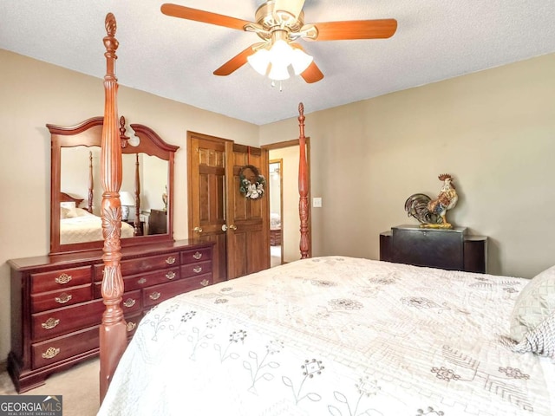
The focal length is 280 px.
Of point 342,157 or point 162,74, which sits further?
point 342,157

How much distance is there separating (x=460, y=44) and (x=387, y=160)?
4.08ft

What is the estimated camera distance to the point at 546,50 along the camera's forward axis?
2277mm

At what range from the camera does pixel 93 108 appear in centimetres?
260

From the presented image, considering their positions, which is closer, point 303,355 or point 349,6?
point 303,355

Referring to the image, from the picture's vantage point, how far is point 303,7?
1706mm

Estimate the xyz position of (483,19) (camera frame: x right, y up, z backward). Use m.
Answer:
(1.33, 1.22, -1.84)

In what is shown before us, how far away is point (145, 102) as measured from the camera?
9.80 ft

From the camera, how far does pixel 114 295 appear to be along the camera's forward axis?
1.36 metres

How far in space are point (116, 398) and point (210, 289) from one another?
0.56 m

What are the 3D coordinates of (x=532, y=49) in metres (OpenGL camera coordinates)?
(2.02, 1.26, -2.26)

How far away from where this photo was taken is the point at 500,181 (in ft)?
8.29

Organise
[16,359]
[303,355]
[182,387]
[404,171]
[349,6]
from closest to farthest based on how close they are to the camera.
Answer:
1. [303,355]
2. [182,387]
3. [349,6]
4. [16,359]
5. [404,171]

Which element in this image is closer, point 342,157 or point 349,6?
point 349,6

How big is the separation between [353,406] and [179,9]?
1710 millimetres

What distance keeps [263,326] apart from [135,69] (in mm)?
2471

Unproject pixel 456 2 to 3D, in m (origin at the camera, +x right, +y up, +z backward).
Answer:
(1.06, 1.22, -1.68)

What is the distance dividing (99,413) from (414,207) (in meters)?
2.86

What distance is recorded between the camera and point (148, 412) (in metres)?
1.05

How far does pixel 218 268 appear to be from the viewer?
3682 millimetres

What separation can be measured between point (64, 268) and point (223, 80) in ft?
6.66

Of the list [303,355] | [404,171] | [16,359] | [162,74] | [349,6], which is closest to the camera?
[303,355]

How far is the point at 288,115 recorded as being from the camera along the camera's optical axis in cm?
384
